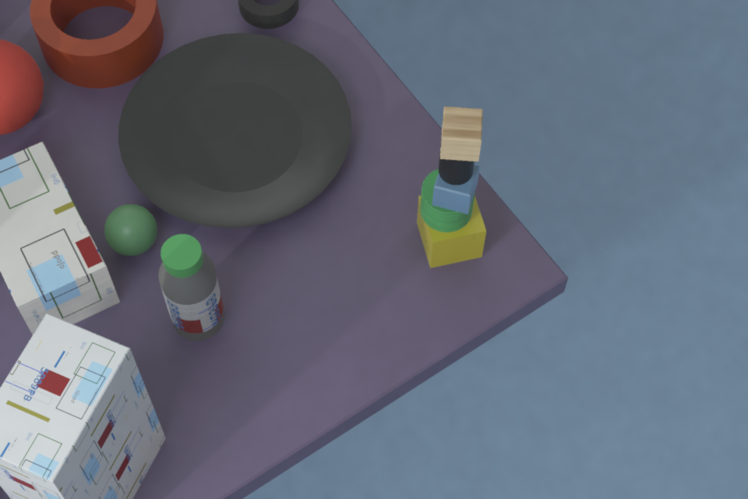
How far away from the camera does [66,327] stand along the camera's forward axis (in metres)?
0.85

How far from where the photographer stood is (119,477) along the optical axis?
0.92 metres

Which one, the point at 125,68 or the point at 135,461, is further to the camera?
the point at 125,68

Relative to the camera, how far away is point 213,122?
1129mm

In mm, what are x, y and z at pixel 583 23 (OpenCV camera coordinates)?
(341, -369, 2084)

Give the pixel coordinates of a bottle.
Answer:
[190,288]

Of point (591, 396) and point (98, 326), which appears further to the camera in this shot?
point (591, 396)

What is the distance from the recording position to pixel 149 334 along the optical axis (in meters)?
1.04

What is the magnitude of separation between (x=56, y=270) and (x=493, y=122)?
1.11 m

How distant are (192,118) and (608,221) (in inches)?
36.73

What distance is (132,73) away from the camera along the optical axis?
1.15 metres

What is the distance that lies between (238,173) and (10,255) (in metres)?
0.21

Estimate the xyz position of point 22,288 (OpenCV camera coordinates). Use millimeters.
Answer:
(-270, 30, 982)

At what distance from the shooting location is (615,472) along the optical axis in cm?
172.4

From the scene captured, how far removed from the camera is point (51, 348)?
2.758 feet

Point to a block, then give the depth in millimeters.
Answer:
(461,133), 924 millimeters

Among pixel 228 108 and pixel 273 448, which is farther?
pixel 228 108

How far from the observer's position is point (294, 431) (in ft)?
3.27

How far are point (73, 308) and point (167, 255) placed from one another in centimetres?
12.3
